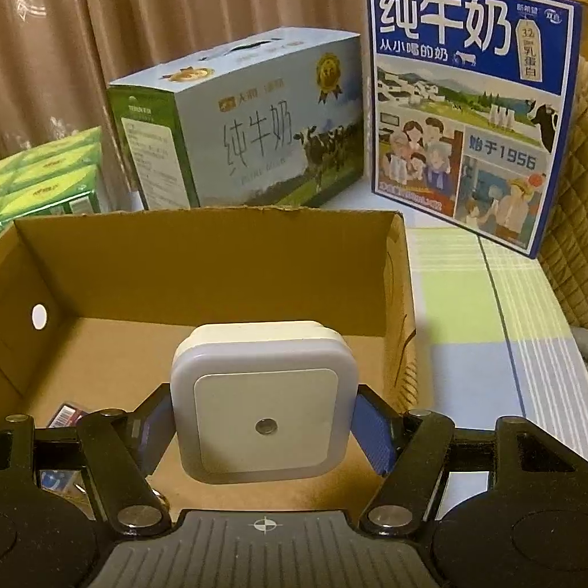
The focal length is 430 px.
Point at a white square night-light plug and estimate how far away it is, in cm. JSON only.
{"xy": [263, 396], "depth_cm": 12.4}
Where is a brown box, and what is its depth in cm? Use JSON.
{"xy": [123, 285], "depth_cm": 37.0}
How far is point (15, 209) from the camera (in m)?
0.43
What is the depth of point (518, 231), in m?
0.40
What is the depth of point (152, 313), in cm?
39.1
